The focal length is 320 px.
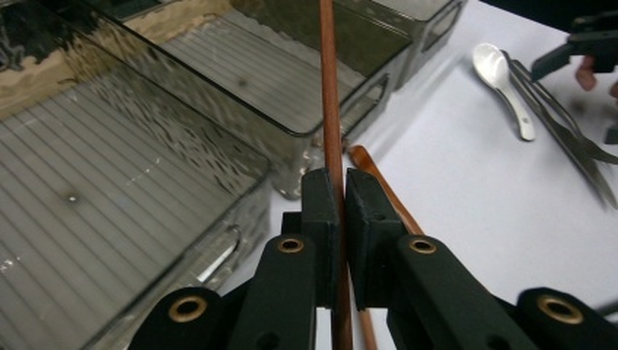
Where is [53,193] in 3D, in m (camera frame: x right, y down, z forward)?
(-0.188, 0.013, 0.230)

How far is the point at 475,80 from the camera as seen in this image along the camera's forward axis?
1.193 feet

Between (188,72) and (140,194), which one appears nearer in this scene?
(188,72)

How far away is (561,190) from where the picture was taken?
0.28 metres

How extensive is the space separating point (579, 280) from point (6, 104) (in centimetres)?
47.8

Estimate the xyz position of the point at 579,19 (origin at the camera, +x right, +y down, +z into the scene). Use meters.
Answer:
(0.270, -0.155, 0.315)

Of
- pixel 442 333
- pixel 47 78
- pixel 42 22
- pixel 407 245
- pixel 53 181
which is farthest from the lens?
pixel 47 78

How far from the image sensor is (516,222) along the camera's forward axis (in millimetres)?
258

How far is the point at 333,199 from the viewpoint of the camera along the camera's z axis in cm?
8.8

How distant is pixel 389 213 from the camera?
8.0 cm

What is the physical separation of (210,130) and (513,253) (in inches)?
9.43

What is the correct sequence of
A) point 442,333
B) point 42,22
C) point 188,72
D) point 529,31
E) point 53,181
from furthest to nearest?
1. point 529,31
2. point 42,22
3. point 53,181
4. point 188,72
5. point 442,333

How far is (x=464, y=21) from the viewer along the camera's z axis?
0.44m

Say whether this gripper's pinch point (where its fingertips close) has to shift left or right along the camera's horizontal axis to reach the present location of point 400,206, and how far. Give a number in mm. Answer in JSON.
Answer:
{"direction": "right", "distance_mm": 61}

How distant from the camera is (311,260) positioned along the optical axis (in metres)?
0.07

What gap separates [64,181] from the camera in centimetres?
23.6

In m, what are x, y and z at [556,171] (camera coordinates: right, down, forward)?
(0.232, -0.003, 0.295)

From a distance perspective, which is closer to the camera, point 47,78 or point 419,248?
point 419,248

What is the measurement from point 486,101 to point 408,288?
13.60 inches

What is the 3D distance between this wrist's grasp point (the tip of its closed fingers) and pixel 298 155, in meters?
0.09

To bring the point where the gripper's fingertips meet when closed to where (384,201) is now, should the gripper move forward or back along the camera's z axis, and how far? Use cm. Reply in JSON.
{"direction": "back", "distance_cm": 2.9}

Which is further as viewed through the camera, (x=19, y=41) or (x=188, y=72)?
(x=19, y=41)

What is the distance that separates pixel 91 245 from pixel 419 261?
22.5 cm

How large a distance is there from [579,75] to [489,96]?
0.08m

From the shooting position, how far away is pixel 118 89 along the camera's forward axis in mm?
247

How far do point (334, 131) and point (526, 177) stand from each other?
25.9cm

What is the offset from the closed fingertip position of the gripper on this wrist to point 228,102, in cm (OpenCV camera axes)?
(-6.2, -5.4, 9.2)
